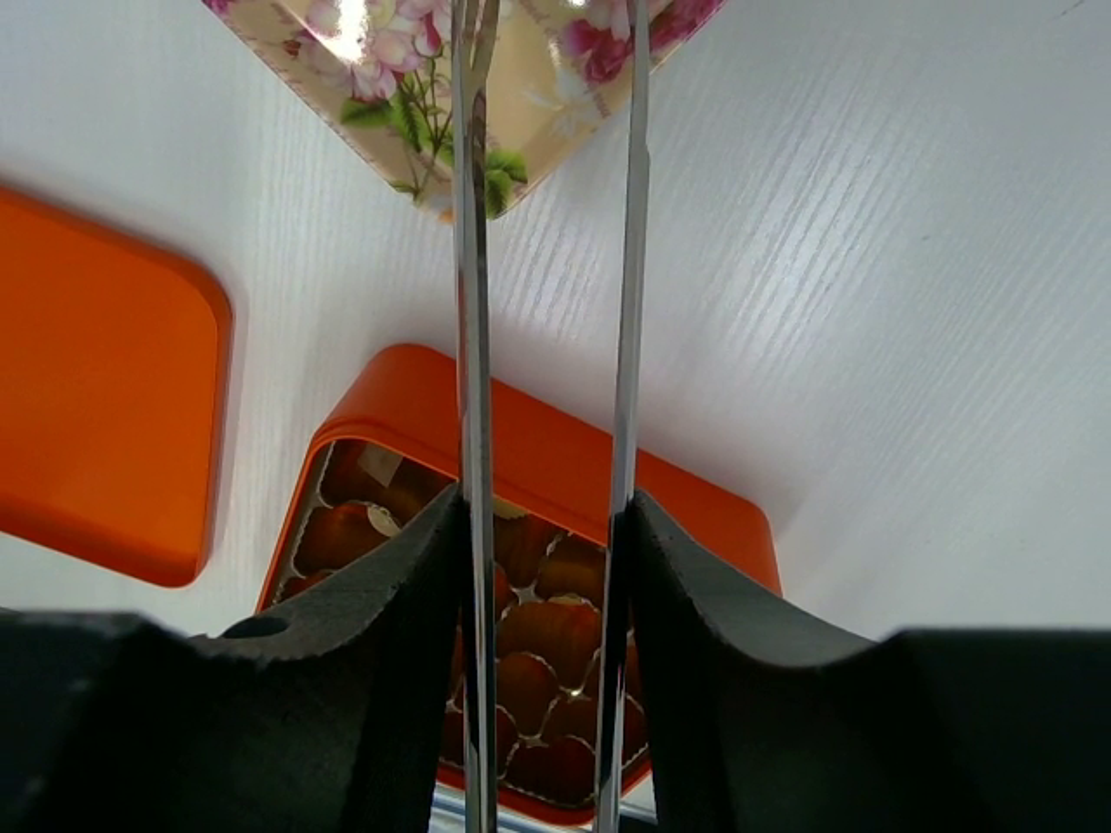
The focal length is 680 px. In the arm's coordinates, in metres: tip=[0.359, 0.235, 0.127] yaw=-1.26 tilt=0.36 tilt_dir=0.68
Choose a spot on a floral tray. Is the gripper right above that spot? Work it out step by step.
Floral tray: at (368, 61)
Spot straight below the gripper: (592, 311)
Gap right in the image ≈ -0.070 m
Gap up in the image ≈ 0.080 m
Image right, in the arm's axes = (cos(yaw), sin(yaw)) = (cos(-1.26), sin(-1.26)) = (0.306, -0.952)
Image up, in the arm's axes = (-sin(yaw), cos(yaw)) = (0.952, 0.306)
Move = gap right · image right + gap up · image up = -0.070 · (0.306, -0.952) + 0.080 · (0.952, 0.306) = (0.055, 0.091) m
New position = tip + move = (0.359, 0.235) + (0.055, 0.091) = (0.414, 0.326) m
Distance to move = √(0.055² + 0.091²) = 0.106 m
Lined up (within 0.02 m)? 0.106 ≥ 0.02, so no
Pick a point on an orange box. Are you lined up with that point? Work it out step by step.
Orange box: at (391, 432)
Spot straight below the gripper: (592, 311)
Gap right in the image ≈ -0.058 m
Gap up in the image ≈ -0.023 m
Image right, in the arm's axes = (cos(yaw), sin(yaw)) = (cos(-1.26), sin(-1.26)) = (0.306, -0.952)
Image up, in the arm's axes = (-sin(yaw), cos(yaw)) = (0.952, 0.306)
Move = gap right · image right + gap up · image up = -0.058 · (0.306, -0.952) + (-0.023) · (0.952, 0.306) = (-0.040, 0.048) m
New position = tip + move = (0.359, 0.235) + (-0.040, 0.048) = (0.319, 0.283) m
Distance to move = √((-0.040)² + 0.048²) = 0.062 m
Lined up (within 0.02 m)? 0.062 ≥ 0.02, so no
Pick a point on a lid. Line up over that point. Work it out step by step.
Lid: at (113, 325)
Spot straight below the gripper: (592, 311)
Gap right in the image ≈ -0.192 m
Gap up in the image ≈ -0.016 m
Image right, in the arm's axes = (cos(yaw), sin(yaw)) = (cos(-1.26), sin(-1.26)) = (0.306, -0.952)
Image up, in the arm's axes = (-sin(yaw), cos(yaw)) = (0.952, 0.306)
Move = gap right · image right + gap up · image up = -0.192 · (0.306, -0.952) + (-0.016) · (0.952, 0.306) = (-0.074, 0.178) m
New position = tip + move = (0.359, 0.235) + (-0.074, 0.178) = (0.285, 0.413) m
Distance to move = √((-0.074)² + 0.178²) = 0.193 m
Lined up before moving (within 0.02 m)? 0.193 ≥ 0.02, so no
